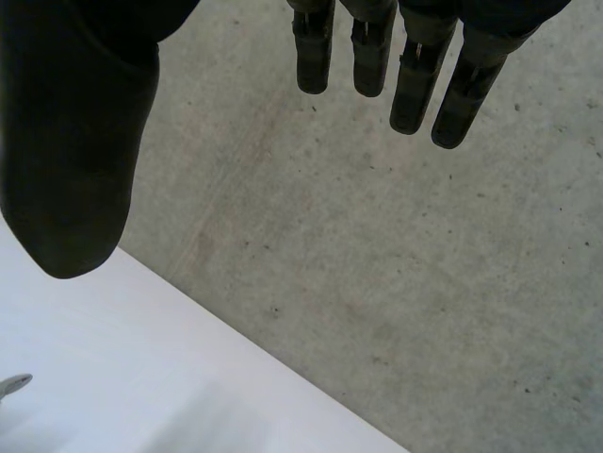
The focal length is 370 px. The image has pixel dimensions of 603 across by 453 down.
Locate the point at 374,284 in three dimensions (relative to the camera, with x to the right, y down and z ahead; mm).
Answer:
(135, 108, 656)

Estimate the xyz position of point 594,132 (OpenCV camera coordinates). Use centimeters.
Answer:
(46.5, -14.3, 57.8)

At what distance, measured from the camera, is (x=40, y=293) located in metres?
0.52

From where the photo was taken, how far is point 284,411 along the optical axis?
0.57 meters

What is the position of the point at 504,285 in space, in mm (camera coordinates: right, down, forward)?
(345, 104, 616)

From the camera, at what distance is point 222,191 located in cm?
69.8

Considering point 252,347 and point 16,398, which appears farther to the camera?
point 252,347

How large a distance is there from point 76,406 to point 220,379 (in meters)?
0.20

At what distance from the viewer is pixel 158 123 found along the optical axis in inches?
28.06

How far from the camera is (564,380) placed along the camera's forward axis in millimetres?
606

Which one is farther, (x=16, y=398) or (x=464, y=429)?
(x=464, y=429)

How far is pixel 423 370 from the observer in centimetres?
64.9

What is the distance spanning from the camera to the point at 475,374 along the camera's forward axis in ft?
2.08

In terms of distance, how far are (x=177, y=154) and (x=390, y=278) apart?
458 millimetres

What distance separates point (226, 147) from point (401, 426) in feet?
1.96

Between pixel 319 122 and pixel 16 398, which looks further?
pixel 319 122

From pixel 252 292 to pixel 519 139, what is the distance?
0.53 meters

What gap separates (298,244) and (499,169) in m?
0.36

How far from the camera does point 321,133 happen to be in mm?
659

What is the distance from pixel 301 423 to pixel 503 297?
0.39m

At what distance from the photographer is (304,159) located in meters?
0.67
